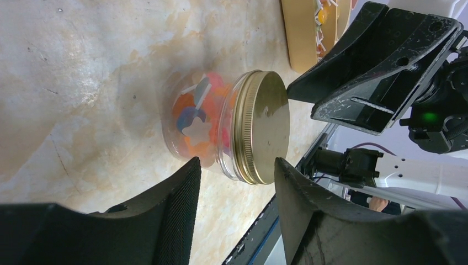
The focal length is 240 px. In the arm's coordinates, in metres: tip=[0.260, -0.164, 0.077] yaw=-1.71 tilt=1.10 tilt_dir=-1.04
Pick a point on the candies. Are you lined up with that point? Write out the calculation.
Candies: pixel (193, 127)
Going straight down, the gripper lands at: (233, 162)
Offset right in the picture ≈ 0.003 m
Offset up in the picture ≈ 0.018 m
Picture right, in the arm's axes = (cos(yaw), sin(yaw)) = (cos(-1.71), sin(-1.71)) = (-0.139, -0.990)
Picture up, in the arm's axes = (-sin(yaw), cos(yaw)) = (0.990, -0.139)
Move = offset right * picture right + offset up * picture up = 0.003 * (-0.139, -0.990) + 0.018 * (0.990, -0.139) = (0.017, -0.005) m
New position = tip + move = (0.260, -0.164) + (0.017, -0.005) = (0.277, -0.169) m
Distance to move = sqrt(0.017^2 + (-0.005)^2) = 0.018 m
Lined up (within 0.02 m)? 0.018 < 0.02, so yes
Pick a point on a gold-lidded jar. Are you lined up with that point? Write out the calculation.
Gold-lidded jar: pixel (221, 138)
Going straight down, the gripper lands at: (233, 162)
Offset right in the picture ≈ 0.000 m
Offset up in the picture ≈ 0.014 m
Picture right, in the arm's axes = (cos(yaw), sin(yaw)) = (cos(-1.71), sin(-1.71)) = (-0.139, -0.990)
Picture up, in the arm's axes = (-sin(yaw), cos(yaw)) = (0.990, -0.139)
Move = offset right * picture right + offset up * picture up = 0.000 * (-0.139, -0.990) + 0.014 * (0.990, -0.139) = (0.014, -0.002) m
New position = tip + move = (0.260, -0.164) + (0.014, -0.002) = (0.274, -0.166) m
Distance to move = sqrt(0.014^2 + (-0.002)^2) = 0.014 m
Lined up (within 0.02 m)? 0.014 < 0.02, so yes
